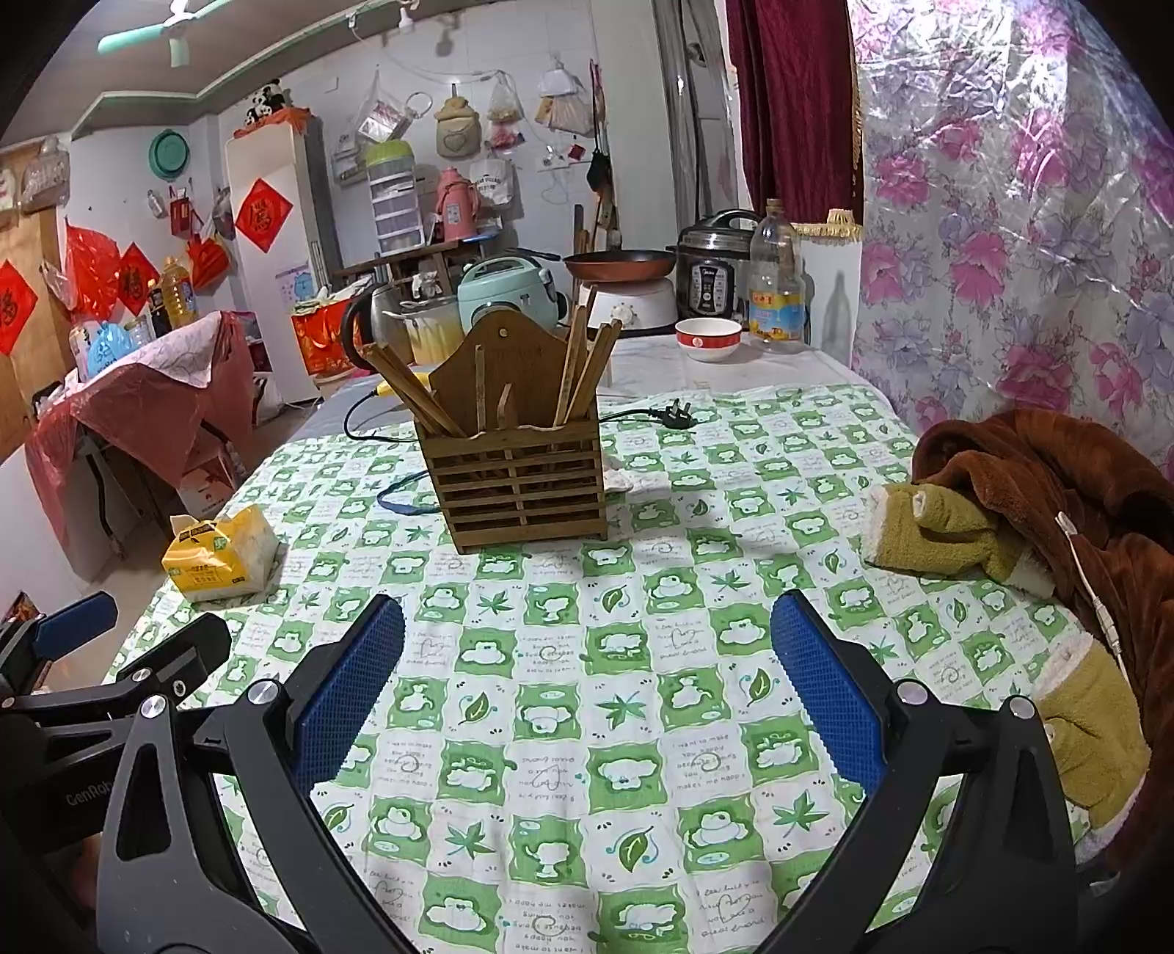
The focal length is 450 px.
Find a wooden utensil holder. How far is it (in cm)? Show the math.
Pixel: (519, 485)
Opposite edges: (436, 491), (602, 470)
Span in pixels = √((602 - 436)² + (491 - 470)²) = 167 px
Real span ≈ 14.1 cm
Distance from the camera = focal length × real span / span in pixels = 450 × 14.1 / 167 = 38.0 cm
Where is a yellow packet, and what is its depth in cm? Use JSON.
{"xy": [213, 558], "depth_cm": 33.1}
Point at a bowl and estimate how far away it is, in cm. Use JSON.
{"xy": [706, 339], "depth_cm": 72.0}
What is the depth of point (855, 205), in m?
0.555
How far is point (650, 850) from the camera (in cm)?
17.5
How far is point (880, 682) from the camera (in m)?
0.068
